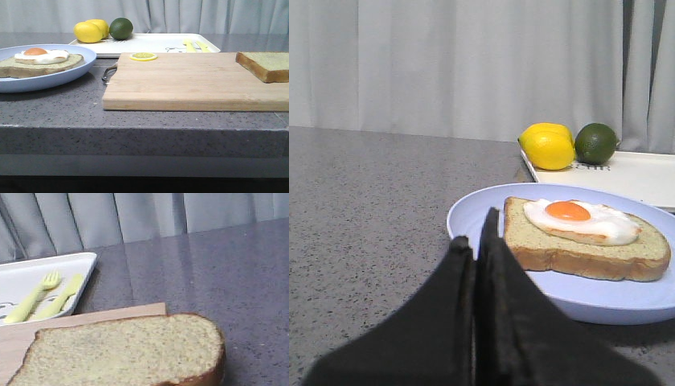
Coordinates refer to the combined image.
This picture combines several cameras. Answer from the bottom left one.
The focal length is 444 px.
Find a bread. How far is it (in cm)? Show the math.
Position in the image: (118, 362)
Edges: (6, 385), (225, 354)
Size in the image = sqrt((225 - 6)^2 + (385 - 354)^2) = 221 px
Physical size: about 14.0 cm
Distance = focal length * physical size / size in the image = 444 * 14.0 / 221 = 28.1 cm
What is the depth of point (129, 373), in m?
0.272
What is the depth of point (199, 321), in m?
0.327
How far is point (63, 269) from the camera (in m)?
0.649
